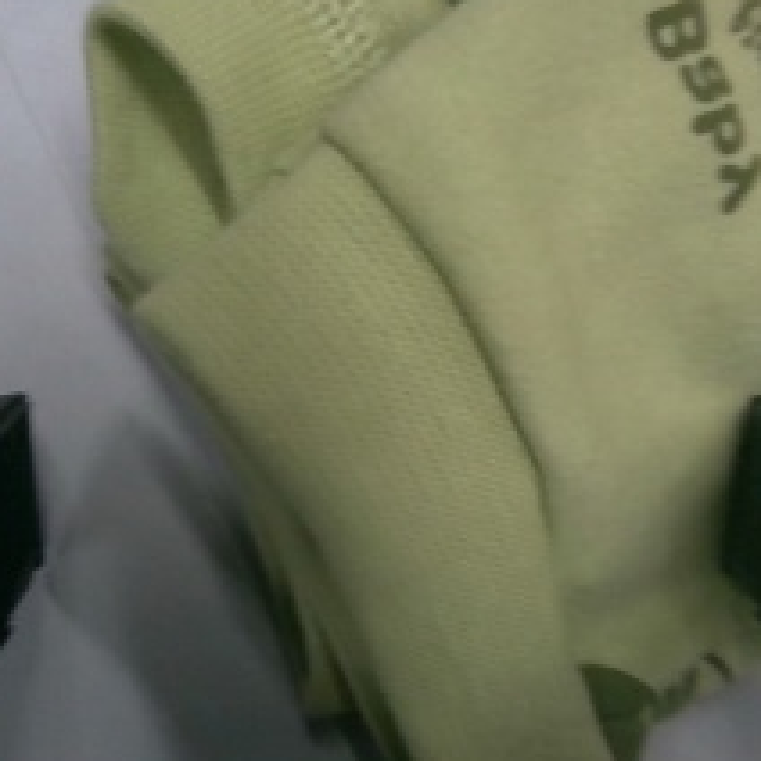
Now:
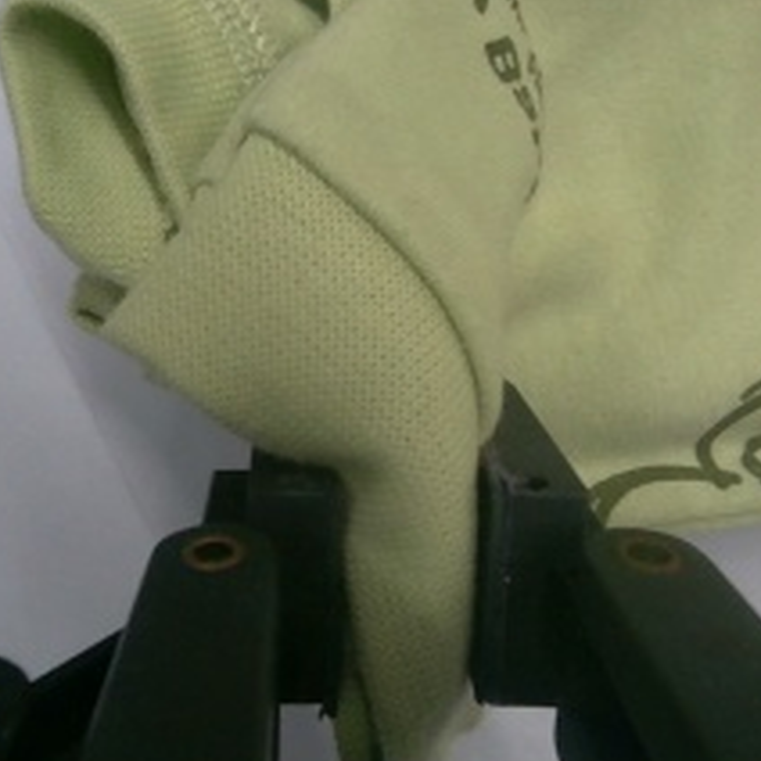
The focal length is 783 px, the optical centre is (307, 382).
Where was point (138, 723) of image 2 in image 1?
on the gripper
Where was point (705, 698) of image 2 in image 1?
on the gripper
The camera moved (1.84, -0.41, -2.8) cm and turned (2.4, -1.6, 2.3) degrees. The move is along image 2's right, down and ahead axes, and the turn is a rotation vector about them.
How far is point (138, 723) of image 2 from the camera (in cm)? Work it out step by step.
In image 1: it moves with the camera, so can't triangulate
Depth by eye ≈ 5.1 cm
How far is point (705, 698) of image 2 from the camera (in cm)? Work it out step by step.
In image 1: it moves with the camera, so can't triangulate
Depth by eye ≈ 5.3 cm
